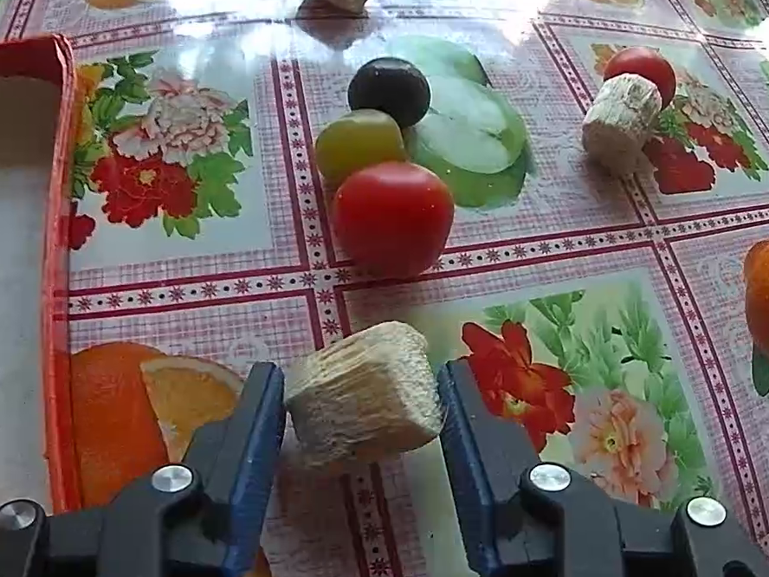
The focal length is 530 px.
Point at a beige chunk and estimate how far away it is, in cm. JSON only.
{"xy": [363, 409], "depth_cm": 10.2}
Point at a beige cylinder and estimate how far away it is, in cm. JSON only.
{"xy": [620, 132], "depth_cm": 17.1}
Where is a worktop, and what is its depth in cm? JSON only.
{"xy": [557, 244], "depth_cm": 16.8}
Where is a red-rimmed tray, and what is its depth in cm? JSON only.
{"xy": [60, 227], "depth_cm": 12.4}
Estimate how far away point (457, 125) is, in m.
0.190
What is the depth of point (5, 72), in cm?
15.6
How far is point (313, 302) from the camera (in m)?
0.149
